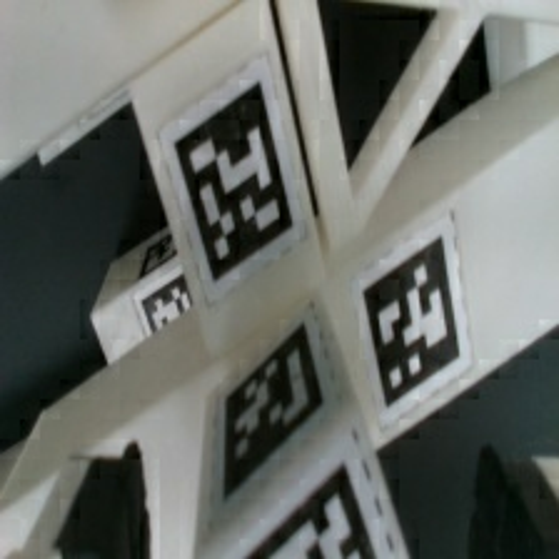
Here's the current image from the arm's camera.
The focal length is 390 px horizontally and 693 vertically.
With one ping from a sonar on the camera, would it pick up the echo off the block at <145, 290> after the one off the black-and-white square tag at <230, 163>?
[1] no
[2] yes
2
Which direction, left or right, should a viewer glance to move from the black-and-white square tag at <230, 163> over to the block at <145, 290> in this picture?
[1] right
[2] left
2
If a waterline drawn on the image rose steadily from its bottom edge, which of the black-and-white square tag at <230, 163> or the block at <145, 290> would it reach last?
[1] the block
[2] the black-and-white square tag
2
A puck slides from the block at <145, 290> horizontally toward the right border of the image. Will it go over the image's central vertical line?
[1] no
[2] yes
2
